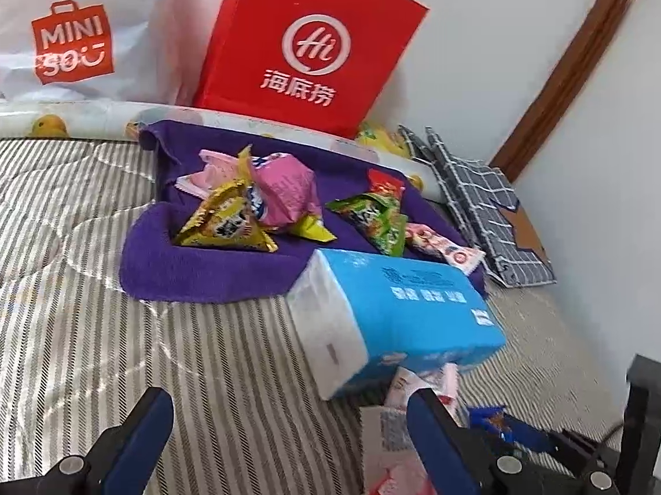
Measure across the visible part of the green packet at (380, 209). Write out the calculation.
Physical size ~ 4.7 cm
Opposite edges: (361, 232), (391, 196)
Size in the image = sqrt((391 - 361)**2 + (232 - 196)**2) = 47 px
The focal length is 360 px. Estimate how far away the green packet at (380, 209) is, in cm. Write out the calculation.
Distance = focal length * physical size / size in the image = 360 * 4.7 / 47 = 36.0 cm
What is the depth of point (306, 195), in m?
0.28
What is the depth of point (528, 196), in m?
0.66
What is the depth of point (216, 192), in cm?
22.4
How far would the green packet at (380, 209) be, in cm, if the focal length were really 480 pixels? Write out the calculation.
Distance = focal length * physical size / size in the image = 480 * 4.7 / 47 = 48.0 cm
